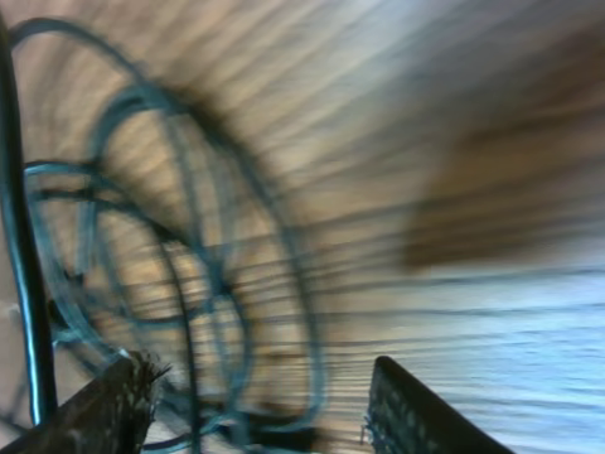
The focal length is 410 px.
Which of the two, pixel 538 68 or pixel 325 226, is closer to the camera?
pixel 538 68

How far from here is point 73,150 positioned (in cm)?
15.9

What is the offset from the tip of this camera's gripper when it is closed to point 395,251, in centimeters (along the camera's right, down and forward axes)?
(3.4, -2.8, 1.9)

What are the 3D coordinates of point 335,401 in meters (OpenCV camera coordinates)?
(0.012, 0.062, 0.148)

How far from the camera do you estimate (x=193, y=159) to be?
0.132 meters

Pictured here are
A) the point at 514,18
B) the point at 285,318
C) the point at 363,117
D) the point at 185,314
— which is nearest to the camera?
the point at 514,18

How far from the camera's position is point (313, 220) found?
12.1cm

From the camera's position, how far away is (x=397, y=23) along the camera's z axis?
9.1 centimetres

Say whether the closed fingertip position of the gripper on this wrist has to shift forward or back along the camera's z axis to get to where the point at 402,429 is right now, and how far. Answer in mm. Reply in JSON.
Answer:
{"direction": "back", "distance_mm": 18}

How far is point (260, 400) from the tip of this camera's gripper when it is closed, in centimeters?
8.2

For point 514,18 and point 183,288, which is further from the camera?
point 183,288

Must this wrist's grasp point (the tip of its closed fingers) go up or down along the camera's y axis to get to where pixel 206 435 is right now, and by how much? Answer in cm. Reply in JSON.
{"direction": "down", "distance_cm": 6.3}

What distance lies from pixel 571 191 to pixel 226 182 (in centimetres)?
9.0

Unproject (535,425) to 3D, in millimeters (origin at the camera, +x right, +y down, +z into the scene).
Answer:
(63, 54, 116)

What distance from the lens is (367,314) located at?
126mm

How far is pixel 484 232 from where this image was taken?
0.101 metres

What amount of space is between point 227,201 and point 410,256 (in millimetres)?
59

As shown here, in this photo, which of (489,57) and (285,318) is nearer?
(489,57)

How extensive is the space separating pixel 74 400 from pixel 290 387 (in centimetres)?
10.3

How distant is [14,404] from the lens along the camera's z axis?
327mm

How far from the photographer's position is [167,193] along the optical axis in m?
0.144

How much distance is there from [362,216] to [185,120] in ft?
0.206

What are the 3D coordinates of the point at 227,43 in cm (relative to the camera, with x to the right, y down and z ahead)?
(-2.1, -5.0, 11.0)

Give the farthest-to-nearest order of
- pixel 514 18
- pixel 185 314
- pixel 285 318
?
pixel 185 314
pixel 285 318
pixel 514 18

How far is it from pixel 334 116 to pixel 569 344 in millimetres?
79

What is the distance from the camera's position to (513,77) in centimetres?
8.6
